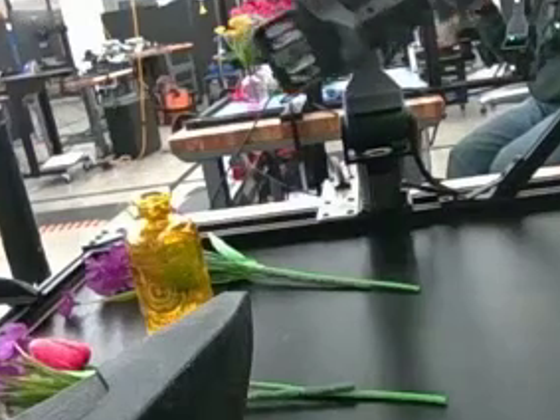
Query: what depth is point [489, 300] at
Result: It's about 53.2 centimeters away.
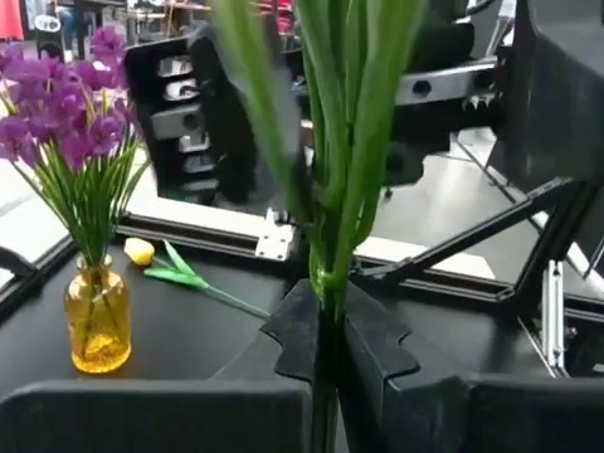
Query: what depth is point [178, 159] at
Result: It's about 15.5 centimeters away.
